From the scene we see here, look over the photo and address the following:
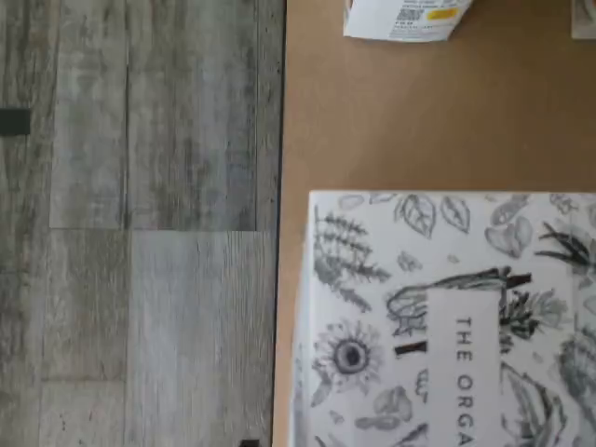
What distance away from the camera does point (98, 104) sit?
0.38m

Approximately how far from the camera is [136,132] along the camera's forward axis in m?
0.38

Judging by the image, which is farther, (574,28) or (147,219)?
(147,219)

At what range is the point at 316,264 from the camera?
12.0cm

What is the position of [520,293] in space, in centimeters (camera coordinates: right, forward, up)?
(4.4, 11.6, -1.2)

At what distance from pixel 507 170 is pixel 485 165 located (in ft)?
0.04

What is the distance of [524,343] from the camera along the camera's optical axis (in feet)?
0.38

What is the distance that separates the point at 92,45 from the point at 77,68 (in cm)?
1.9

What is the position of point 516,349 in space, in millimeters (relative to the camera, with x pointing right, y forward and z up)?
(43, 114, -23)

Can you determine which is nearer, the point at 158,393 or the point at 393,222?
the point at 393,222

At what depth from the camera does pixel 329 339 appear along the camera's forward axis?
118mm

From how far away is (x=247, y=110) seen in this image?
384 millimetres

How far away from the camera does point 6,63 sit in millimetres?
381

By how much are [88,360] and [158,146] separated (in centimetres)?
14.7

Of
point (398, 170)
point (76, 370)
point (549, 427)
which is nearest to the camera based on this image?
point (549, 427)

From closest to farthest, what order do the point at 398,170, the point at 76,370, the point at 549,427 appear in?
1. the point at 549,427
2. the point at 398,170
3. the point at 76,370

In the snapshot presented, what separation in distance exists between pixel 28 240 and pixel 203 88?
15.3 centimetres

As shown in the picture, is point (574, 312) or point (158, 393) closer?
point (574, 312)

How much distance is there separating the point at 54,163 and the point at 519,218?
1.101 feet

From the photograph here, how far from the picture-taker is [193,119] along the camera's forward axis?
1.254 ft

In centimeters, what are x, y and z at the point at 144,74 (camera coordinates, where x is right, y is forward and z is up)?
(-10.9, 38.3, 10.8)

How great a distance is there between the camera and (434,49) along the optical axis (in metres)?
0.31

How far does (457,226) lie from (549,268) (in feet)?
0.07
